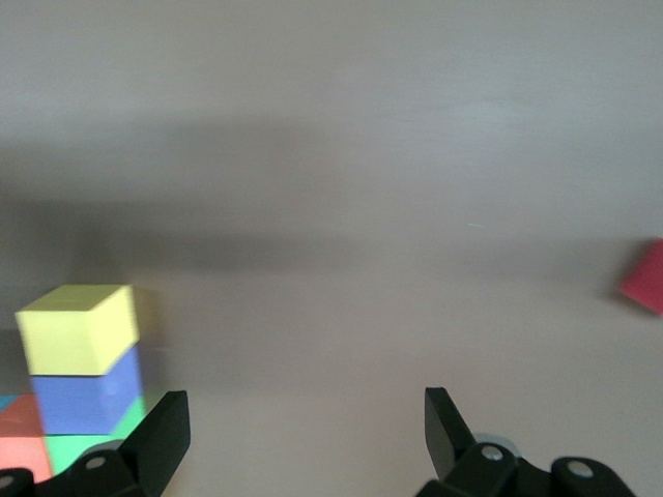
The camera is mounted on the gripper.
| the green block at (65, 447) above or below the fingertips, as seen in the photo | Below. |
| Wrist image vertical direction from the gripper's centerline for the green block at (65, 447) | Down. |
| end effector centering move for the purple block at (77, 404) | 22 cm to the left, then 10 cm down. |
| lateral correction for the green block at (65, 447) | Left. |
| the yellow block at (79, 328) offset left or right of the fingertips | 20 cm to the left. |
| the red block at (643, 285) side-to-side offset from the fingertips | 29 cm to the right. |
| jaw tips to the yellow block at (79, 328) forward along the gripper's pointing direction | 17 cm. |
